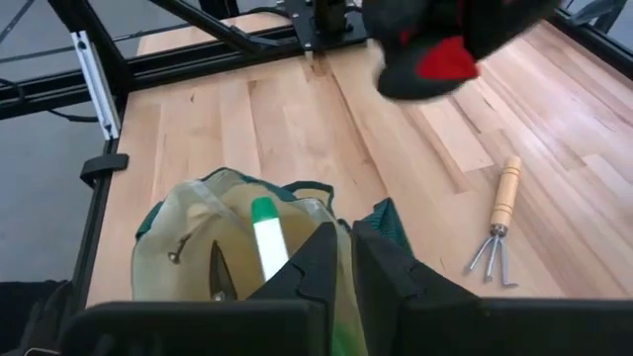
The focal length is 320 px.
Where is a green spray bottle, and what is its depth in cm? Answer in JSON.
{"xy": [262, 235], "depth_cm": 16.9}
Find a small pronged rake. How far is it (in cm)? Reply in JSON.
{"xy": [495, 232], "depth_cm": 32.3}
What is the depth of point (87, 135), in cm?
166.2
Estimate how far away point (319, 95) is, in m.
0.483
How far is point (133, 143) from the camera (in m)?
0.456
